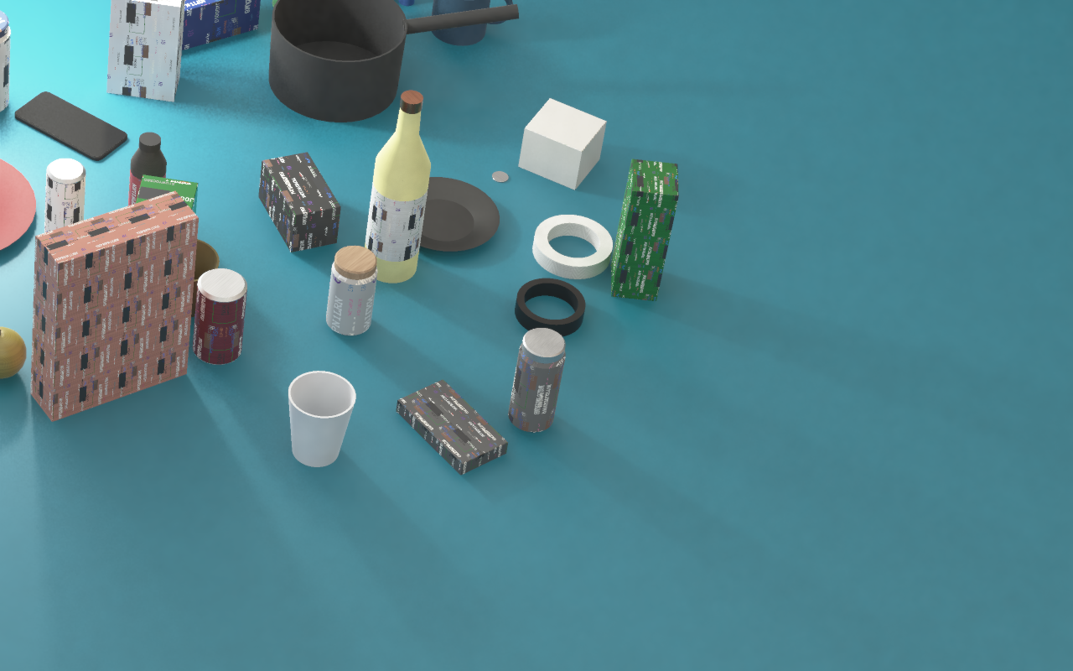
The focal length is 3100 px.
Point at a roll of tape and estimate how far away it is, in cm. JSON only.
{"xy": [553, 291], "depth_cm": 435.3}
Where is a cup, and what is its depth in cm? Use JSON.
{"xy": [319, 416], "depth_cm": 397.3}
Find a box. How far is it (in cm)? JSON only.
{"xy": [452, 427], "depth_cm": 410.6}
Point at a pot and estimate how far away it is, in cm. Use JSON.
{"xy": [349, 53], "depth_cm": 470.1}
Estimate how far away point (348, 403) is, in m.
4.03
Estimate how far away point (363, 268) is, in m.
4.17
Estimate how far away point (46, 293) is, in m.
3.92
